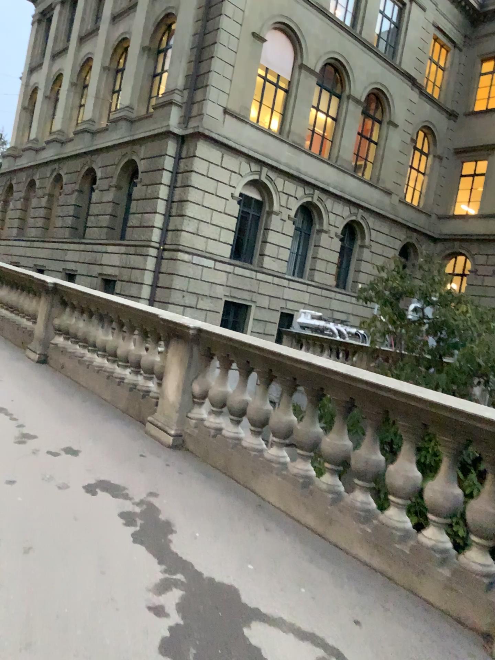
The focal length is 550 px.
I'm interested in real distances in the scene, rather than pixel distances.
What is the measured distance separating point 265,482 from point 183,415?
1.13 meters

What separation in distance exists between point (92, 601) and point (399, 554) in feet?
5.33

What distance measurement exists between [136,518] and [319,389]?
1.41 m

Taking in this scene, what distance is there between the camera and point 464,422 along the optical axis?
2789 mm

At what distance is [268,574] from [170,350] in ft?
7.66

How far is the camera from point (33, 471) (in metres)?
3.64

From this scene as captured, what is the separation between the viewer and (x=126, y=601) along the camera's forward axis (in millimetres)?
2432

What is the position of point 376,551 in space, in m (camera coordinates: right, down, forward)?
(0.73, 1.28, 3.11)

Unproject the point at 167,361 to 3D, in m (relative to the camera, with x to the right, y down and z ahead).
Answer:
(-0.69, 0.33, 4.82)

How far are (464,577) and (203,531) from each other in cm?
142

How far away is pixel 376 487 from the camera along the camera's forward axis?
11.1 feet

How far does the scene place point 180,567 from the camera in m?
2.80

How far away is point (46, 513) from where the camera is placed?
312 centimetres

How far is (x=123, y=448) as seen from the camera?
4406 mm

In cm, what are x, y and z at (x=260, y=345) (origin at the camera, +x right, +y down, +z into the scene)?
(10, 16, 396)

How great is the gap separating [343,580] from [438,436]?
0.92 meters

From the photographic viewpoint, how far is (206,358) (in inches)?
180

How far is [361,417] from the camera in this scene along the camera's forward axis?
3445mm
